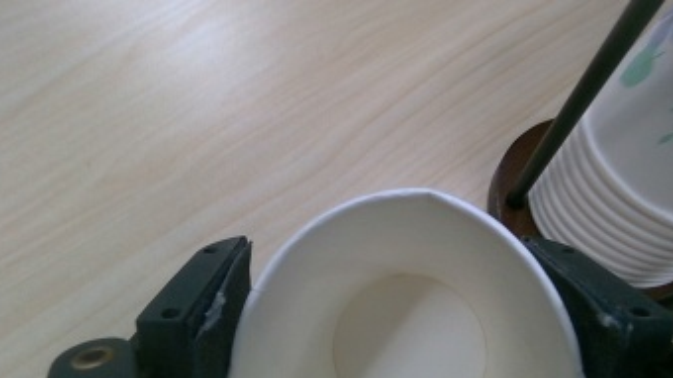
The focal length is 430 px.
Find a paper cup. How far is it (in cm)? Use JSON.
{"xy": [404, 373], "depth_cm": 12.1}
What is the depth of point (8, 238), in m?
0.183
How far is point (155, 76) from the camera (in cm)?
22.7
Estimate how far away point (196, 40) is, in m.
0.240
